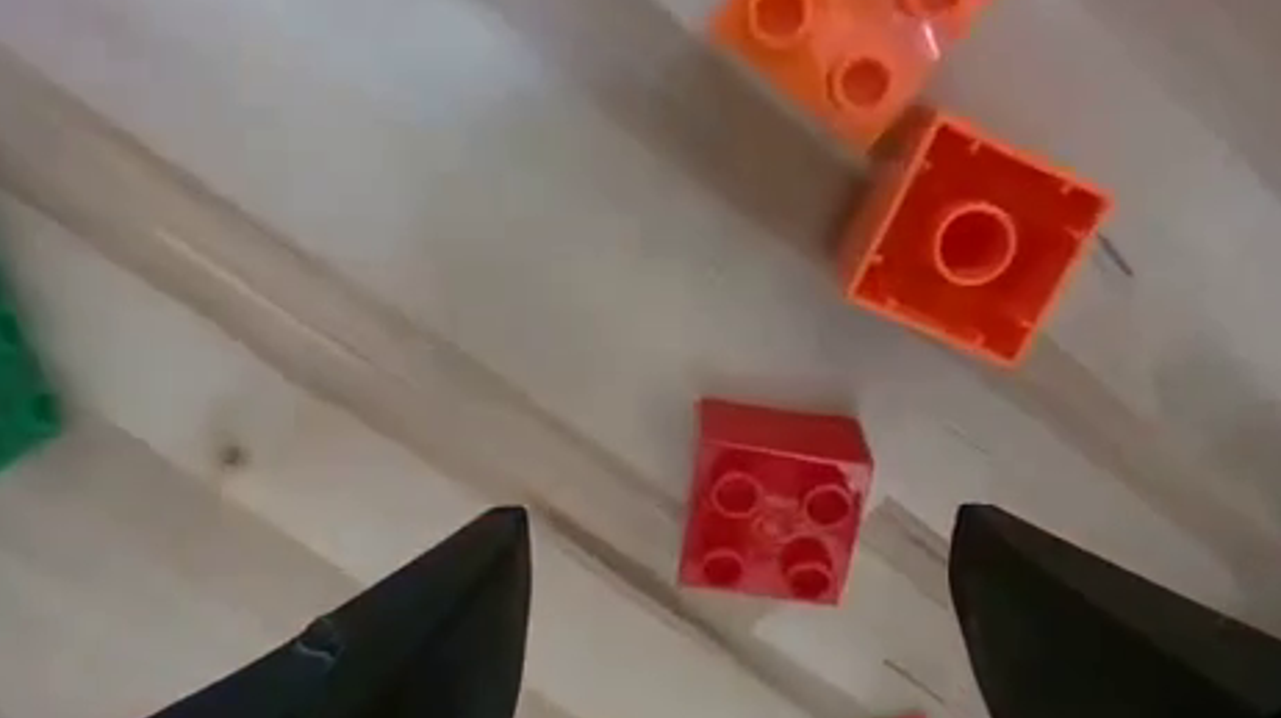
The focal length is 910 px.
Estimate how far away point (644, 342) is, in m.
0.174
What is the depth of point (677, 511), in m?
0.188
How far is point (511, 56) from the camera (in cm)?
15.6
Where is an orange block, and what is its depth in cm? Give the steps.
Position in the image: (974, 225)
Opposite edges: (922, 332), (1012, 151)
Size in pixels = √((1012 - 922)² + (332 - 151)²) = 202 px
Physical size ≈ 3.1 cm
Distance = focal length × physical size / size in pixels = 910 × 3.1 / 202 = 14.0 cm
